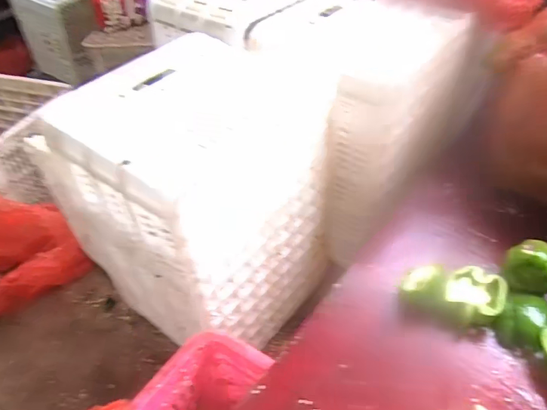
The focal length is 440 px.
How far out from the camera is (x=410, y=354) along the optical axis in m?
0.575

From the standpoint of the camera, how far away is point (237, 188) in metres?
0.618

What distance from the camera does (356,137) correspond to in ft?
2.526

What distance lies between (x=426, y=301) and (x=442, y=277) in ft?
0.124

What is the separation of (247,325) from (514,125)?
556mm

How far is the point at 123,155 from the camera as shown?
569mm

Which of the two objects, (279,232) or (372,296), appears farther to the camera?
(279,232)

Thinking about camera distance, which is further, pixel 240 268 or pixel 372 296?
pixel 240 268

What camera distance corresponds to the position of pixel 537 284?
58.1 cm

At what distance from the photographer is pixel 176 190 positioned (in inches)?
20.86

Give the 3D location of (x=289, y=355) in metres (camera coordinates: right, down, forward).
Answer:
(0.022, 0.198, 0.579)

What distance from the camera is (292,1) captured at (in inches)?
35.30

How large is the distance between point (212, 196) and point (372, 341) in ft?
0.951

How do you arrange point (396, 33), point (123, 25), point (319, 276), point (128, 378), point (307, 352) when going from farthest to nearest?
point (123, 25), point (319, 276), point (128, 378), point (396, 33), point (307, 352)

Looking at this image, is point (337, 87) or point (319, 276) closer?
point (337, 87)

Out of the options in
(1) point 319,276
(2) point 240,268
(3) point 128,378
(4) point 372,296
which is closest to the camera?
(4) point 372,296

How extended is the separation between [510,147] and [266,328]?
0.548 m

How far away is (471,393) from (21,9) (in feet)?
5.754

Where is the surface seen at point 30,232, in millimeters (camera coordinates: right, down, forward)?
(-605, 69, 1097)

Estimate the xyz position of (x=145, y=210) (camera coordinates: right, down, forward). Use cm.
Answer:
(-16.7, 0.7, 57.4)

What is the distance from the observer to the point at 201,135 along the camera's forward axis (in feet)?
1.908

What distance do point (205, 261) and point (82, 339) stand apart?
50.0cm

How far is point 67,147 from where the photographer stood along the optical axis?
61.5 cm
